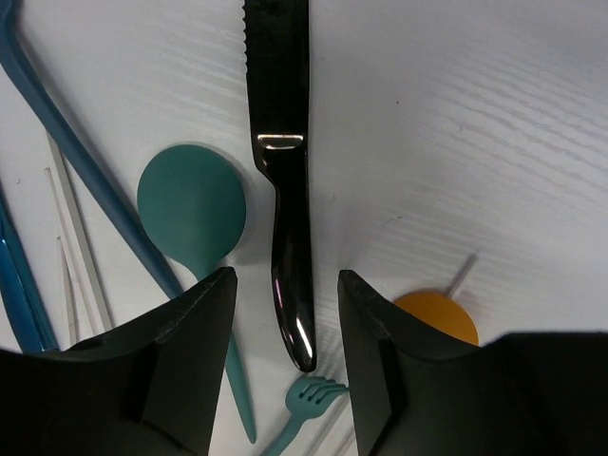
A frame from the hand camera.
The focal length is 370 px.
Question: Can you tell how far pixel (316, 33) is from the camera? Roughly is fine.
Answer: 11 cm.

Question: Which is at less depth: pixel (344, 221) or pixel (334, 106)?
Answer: Pixel (334, 106).

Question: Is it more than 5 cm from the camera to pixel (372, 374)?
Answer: Yes.

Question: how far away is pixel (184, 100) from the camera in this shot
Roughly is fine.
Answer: 12 cm.

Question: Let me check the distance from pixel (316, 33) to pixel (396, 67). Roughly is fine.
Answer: 3 cm.

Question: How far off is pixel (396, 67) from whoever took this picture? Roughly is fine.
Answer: 11 cm.

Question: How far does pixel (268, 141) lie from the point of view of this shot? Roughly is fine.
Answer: 12 cm.

